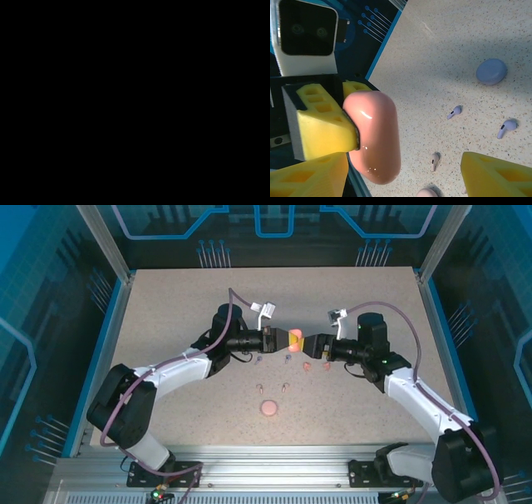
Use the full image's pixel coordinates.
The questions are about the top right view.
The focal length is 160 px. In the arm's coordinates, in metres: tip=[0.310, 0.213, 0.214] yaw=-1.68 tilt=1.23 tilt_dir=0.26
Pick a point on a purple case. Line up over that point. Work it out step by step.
Purple case: pixel (491, 71)
Spot straight below the gripper: (515, 188)
Offset right in the picture ≈ 0.034 m, ignoring height (the point only appears left of the landing spot because of the viewpoint)
Offset up in the picture ≈ 0.174 m
Picture right, in the arm's axes = (cos(yaw), sin(yaw)) = (cos(-1.68), sin(-1.68)) = (-0.109, -0.994)
Picture up, in the arm's axes = (-sin(yaw), cos(yaw)) = (0.994, -0.109)
Move = offset right × picture right + offset up × picture up = 0.034 × (-0.109, -0.994) + 0.174 × (0.994, -0.109) = (0.169, -0.053) m
Goal = tip + move = (0.310, 0.213) + (0.169, -0.053) = (0.479, 0.160) m
Distance to move = √(0.169² + (-0.053)²) = 0.177 m
Lined up before the move (within 0.02 m)? 0.177 ≥ 0.02, so no
